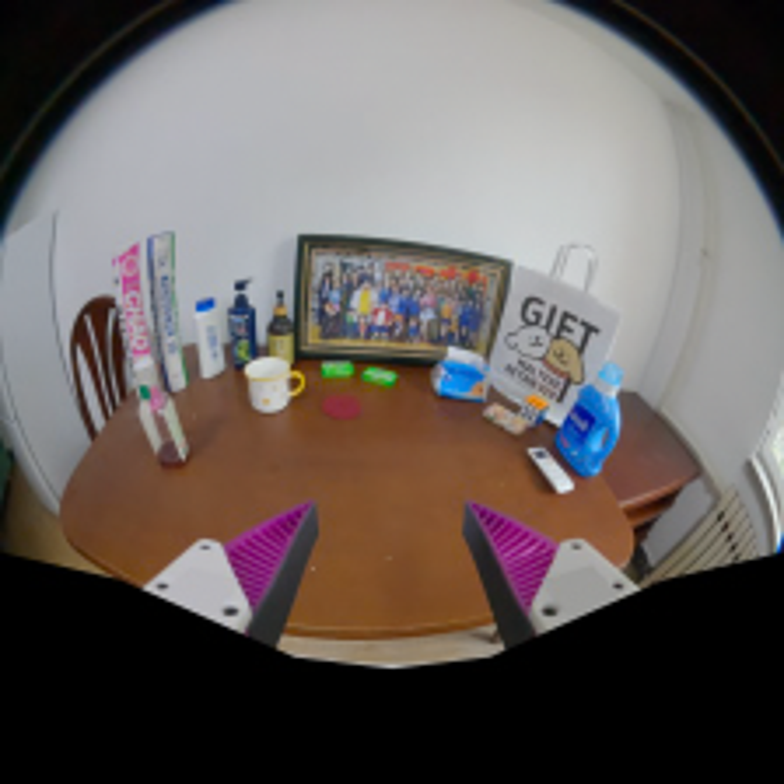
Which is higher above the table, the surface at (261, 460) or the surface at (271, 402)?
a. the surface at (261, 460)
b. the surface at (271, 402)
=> b
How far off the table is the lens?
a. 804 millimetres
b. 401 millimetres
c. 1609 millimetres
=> b
